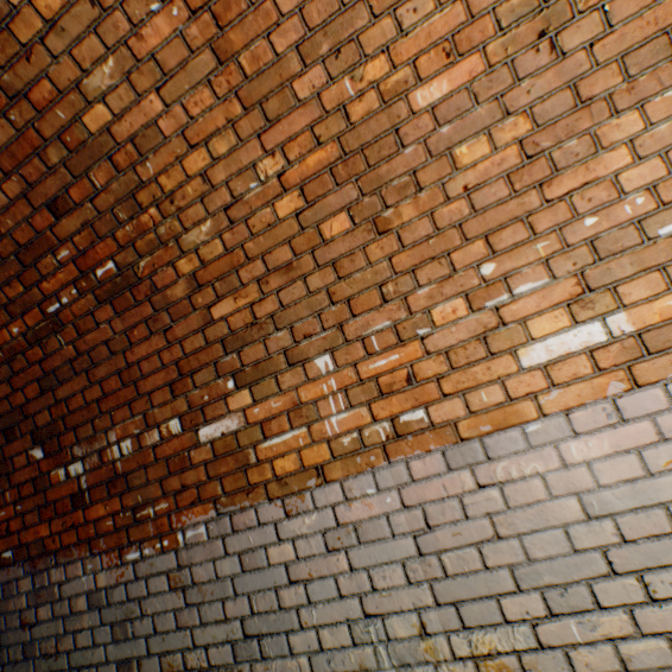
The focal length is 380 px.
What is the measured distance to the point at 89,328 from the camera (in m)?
2.21

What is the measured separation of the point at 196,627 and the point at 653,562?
1.97m

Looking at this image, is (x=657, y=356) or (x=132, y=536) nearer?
(x=657, y=356)

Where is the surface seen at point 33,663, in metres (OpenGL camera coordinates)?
(-1.80, -1.96, -2.21)

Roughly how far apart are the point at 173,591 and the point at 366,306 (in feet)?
5.72

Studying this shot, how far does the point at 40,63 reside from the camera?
5.66ft

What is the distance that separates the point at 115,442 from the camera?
2180mm

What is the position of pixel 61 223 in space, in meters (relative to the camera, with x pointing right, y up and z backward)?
(-1.45, 0.59, -2.06)

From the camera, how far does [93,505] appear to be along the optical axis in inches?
86.6

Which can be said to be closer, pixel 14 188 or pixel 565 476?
pixel 565 476

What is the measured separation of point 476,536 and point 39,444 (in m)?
2.61

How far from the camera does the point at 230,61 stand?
165cm

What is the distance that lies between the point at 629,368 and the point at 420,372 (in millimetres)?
725

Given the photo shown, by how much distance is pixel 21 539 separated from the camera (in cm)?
240

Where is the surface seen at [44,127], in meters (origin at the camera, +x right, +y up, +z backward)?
(-1.37, 0.97, -1.86)

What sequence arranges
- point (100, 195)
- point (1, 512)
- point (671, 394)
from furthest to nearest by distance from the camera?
point (1, 512) → point (100, 195) → point (671, 394)

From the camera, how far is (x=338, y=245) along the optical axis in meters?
1.73

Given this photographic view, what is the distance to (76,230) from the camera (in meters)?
2.06

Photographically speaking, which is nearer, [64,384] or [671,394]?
[671,394]

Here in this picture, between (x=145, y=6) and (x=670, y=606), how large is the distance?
9.46 ft

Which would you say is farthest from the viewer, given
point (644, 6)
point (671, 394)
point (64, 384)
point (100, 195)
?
point (64, 384)

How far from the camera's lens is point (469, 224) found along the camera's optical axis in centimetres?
155

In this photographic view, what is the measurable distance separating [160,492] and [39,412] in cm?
106
